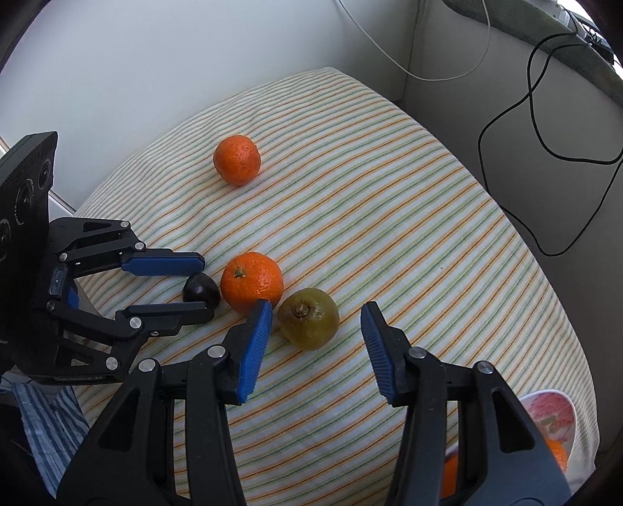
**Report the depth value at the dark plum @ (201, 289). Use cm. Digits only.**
13.7

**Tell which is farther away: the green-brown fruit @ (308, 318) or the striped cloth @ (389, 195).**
striped cloth

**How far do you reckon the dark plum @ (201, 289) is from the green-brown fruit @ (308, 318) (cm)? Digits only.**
7.1

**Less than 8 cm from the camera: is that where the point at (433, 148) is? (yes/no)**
no

